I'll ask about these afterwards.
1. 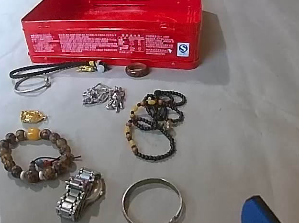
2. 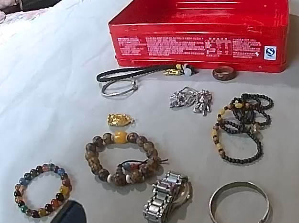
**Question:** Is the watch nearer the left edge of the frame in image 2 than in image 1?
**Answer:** no

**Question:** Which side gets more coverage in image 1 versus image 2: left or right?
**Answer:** right

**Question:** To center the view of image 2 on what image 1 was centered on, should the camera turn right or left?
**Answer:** right

